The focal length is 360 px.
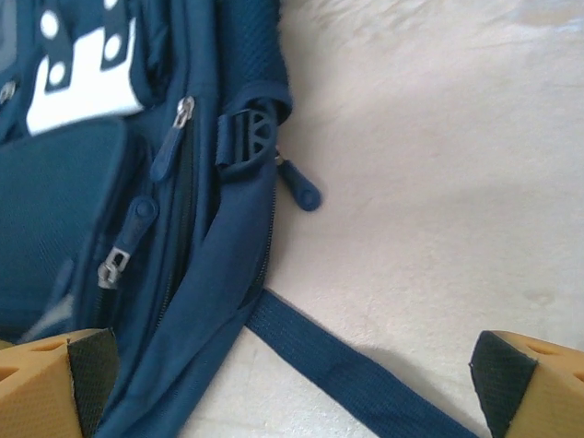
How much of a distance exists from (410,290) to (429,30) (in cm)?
13.0

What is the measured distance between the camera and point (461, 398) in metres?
0.15

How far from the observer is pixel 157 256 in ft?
0.57

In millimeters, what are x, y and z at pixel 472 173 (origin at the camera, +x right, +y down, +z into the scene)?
(81, -20, 162)

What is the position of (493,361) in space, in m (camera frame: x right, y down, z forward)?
(0.047, 0.033, 0.085)

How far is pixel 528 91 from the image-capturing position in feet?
0.52

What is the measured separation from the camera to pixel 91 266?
0.17 meters

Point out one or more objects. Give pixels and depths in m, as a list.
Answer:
- flat strap [339, 361]: 0.171 m
- buckle [248, 136]: 0.171 m

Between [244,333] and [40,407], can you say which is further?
[244,333]

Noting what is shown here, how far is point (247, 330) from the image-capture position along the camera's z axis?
19.8cm

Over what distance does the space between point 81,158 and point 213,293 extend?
0.363 ft

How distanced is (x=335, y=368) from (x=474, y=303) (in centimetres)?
6.9

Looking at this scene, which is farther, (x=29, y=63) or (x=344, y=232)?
(x=29, y=63)

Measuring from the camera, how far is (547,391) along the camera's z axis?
0.07 meters

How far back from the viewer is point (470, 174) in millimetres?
162

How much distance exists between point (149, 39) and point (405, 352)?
21.0 cm

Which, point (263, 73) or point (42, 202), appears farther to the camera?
point (42, 202)

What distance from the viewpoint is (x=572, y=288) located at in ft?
0.46
